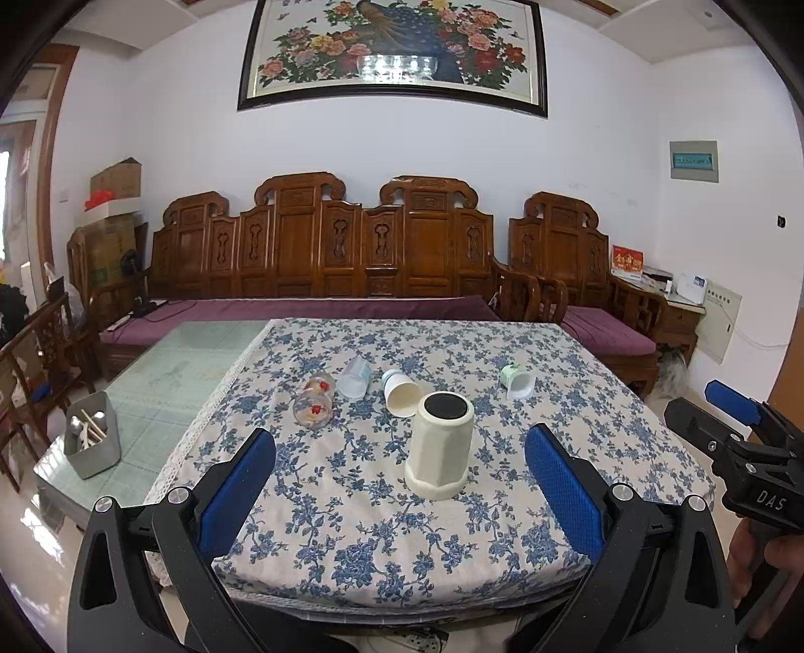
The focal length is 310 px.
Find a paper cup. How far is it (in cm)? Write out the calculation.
Location: (403, 393)
Endpoints: (387, 408), (411, 379)
Apparent size = sqrt((411 - 387)**2 + (408 - 379)**2) = 38 px
Real size ~ 6.7 cm
Depth = focal length * real size / apparent size = 310 * 6.7 / 38 = 54.7 cm
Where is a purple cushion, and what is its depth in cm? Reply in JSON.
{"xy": [593, 327], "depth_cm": 124.4}
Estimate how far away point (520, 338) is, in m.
0.901
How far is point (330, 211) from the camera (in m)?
1.516
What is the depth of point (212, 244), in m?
1.516
